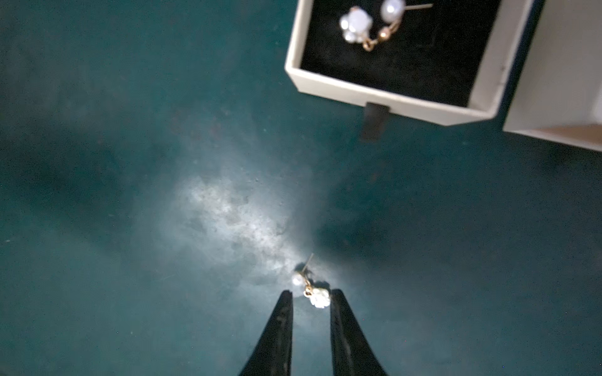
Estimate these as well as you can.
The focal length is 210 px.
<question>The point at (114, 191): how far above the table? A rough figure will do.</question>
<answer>~0 cm.</answer>
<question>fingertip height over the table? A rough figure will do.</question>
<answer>~4 cm.</answer>
